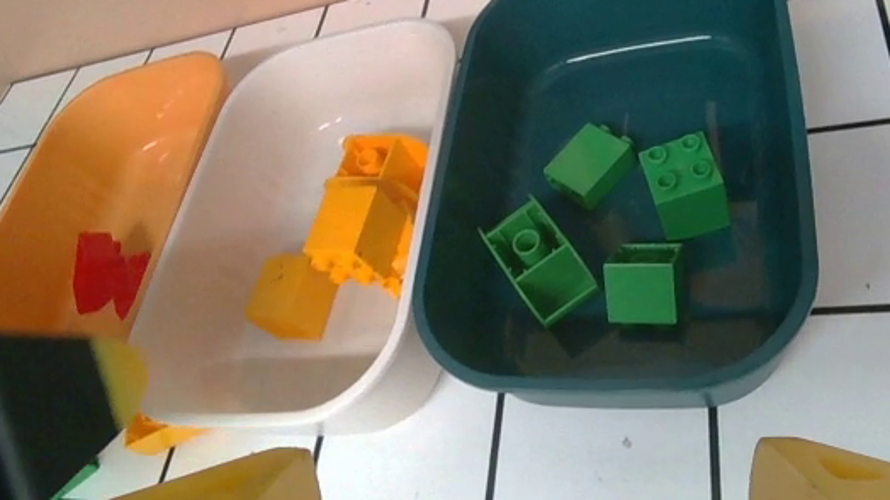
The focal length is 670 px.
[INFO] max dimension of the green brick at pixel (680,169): 5 cm
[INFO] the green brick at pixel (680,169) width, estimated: 3 cm
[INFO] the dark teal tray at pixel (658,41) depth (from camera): 40 cm
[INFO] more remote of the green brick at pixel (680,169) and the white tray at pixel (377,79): The white tray
